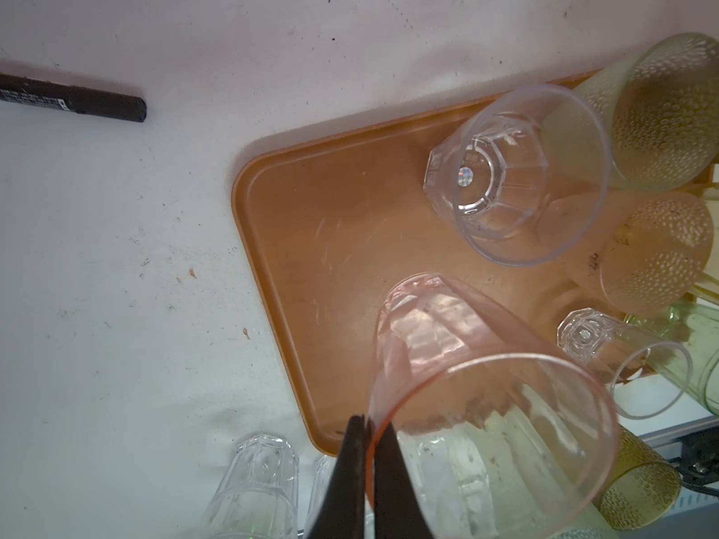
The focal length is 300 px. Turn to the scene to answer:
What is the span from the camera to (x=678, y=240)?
0.635ft

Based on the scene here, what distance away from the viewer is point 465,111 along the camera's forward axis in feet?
0.721

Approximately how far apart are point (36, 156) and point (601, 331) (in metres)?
0.476

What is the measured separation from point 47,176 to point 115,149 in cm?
5.2

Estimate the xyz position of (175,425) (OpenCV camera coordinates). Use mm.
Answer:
(-172, 136, 289)

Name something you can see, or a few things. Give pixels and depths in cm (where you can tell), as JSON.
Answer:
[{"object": "pink glass", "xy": [470, 373]}, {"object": "tray", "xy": [306, 234], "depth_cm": 23.9}]

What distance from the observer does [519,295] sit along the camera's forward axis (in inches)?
10.59

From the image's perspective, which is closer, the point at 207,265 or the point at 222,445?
the point at 207,265

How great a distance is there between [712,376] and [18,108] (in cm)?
51.1

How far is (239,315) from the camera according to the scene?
260 millimetres

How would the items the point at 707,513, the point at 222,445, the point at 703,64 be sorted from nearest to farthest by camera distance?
the point at 703,64, the point at 222,445, the point at 707,513

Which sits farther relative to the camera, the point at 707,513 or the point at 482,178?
the point at 707,513

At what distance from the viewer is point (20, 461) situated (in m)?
0.289

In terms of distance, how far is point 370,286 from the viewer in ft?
0.839

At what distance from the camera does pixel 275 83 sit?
0.209 metres

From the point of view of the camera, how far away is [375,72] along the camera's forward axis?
0.691ft

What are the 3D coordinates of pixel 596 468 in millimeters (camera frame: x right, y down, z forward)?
(76, 59, 95)

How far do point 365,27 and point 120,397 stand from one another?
347 mm
